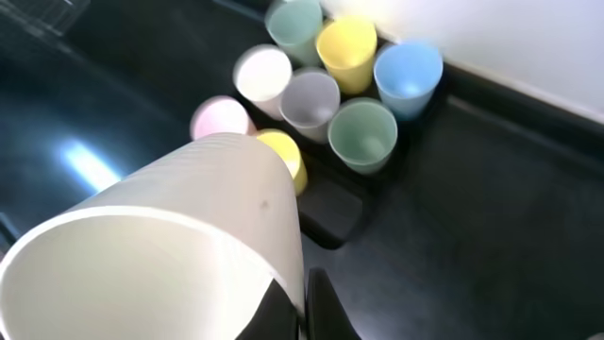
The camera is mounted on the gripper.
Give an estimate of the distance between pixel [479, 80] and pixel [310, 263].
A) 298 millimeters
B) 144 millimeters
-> A
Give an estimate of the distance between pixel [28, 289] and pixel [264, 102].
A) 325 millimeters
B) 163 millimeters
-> A
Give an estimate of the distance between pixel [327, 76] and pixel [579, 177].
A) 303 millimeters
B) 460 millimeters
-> A
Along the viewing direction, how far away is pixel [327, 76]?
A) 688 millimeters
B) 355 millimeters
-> B
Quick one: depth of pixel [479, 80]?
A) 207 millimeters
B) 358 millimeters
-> B
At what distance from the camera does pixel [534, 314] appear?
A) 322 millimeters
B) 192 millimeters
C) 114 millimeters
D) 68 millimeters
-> A
